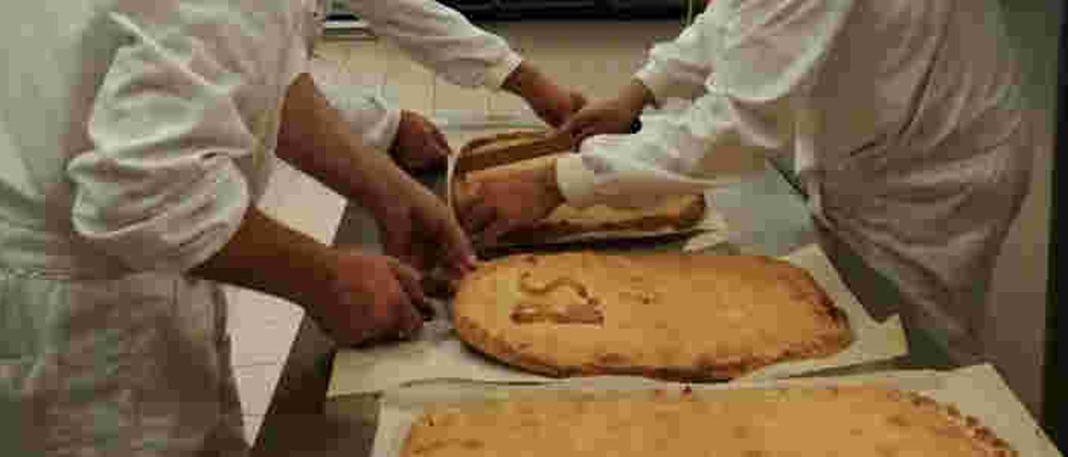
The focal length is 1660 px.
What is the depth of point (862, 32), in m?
1.842
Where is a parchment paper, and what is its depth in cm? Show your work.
Pixel: (481, 369)
Endpoints: (331, 377), (899, 322)
Span in the image = √((899 - 331)² + (377 - 322)²) = 571 px
True span ≈ 58.0 cm
Depth = focal length · true span / span in the image = 1660 · 58.0 / 571 = 168.6 cm
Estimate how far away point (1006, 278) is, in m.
2.202
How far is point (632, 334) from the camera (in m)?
1.713
